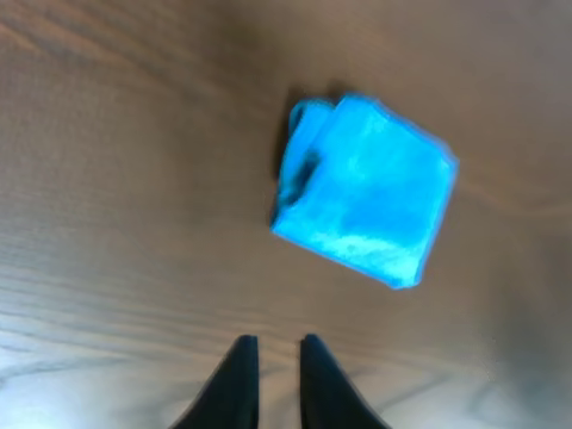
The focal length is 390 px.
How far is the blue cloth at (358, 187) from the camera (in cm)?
30.5
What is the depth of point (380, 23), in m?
0.349
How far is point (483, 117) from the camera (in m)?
0.408
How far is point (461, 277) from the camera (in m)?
0.392
